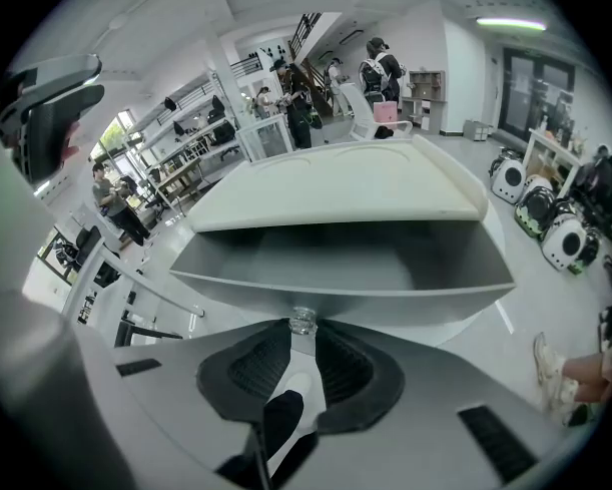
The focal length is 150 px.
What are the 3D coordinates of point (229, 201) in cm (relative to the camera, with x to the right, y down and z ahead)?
(-7.3, -4.2, 13.3)

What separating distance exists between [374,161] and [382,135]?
1.319 metres

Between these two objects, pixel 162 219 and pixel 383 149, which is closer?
pixel 383 149

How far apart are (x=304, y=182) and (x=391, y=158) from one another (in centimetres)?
8.3

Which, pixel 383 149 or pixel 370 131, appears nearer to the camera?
pixel 383 149

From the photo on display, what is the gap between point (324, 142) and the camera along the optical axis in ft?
9.025

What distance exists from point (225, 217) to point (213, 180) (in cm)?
323.2

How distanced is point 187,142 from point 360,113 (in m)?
2.765

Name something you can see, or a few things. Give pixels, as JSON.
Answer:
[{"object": "drawer", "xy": [341, 263]}, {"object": "small clear knob", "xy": [302, 320]}, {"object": "box", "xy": [337, 185]}]

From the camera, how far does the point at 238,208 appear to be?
0.119 metres

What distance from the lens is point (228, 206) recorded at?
126 millimetres

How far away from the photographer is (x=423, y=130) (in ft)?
7.691

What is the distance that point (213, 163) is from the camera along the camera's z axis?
295.6 centimetres

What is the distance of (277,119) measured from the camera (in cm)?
151.5

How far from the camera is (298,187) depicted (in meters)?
0.117

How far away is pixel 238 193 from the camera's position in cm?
14.0

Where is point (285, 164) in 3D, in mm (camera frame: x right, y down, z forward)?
(-23, -93, 162)

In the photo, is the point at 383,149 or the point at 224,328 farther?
the point at 224,328
